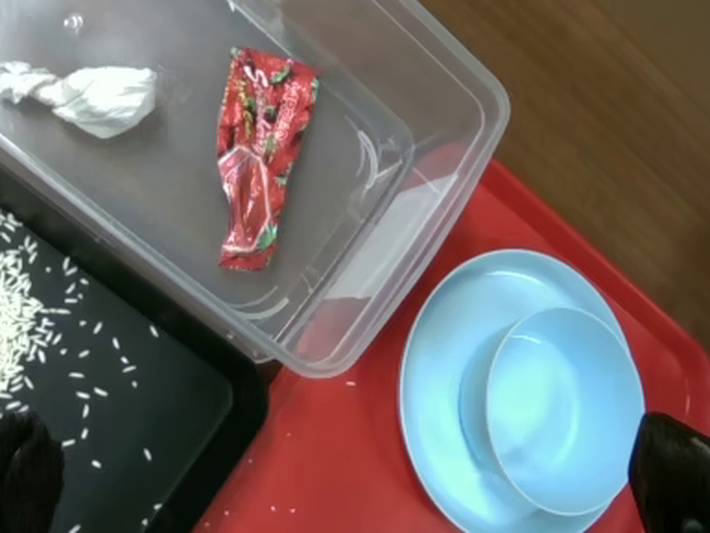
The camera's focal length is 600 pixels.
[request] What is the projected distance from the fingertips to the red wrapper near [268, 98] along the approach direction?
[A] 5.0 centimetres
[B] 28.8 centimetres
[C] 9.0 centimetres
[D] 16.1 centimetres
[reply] [B] 28.8 centimetres
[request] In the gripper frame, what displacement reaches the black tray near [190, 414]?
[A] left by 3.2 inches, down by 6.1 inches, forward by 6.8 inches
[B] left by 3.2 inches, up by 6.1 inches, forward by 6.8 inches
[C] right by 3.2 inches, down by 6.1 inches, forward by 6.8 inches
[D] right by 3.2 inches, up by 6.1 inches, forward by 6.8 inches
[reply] [A] left by 3.2 inches, down by 6.1 inches, forward by 6.8 inches
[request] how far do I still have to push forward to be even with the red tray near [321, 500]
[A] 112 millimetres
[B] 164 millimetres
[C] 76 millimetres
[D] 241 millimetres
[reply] [B] 164 millimetres
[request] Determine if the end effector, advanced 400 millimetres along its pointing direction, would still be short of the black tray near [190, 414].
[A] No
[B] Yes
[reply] [A] No
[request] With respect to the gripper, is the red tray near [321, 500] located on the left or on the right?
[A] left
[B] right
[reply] [A] left
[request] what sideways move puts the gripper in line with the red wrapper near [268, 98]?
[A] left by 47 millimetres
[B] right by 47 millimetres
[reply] [A] left by 47 millimetres
